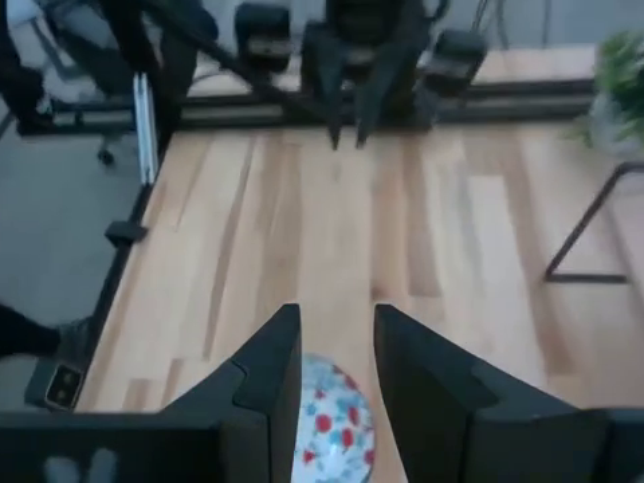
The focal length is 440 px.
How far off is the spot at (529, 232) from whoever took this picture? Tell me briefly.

The depth is 54.7cm.

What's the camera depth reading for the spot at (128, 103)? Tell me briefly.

That's 71.8cm.

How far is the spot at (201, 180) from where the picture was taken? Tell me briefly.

The depth is 63.8cm.

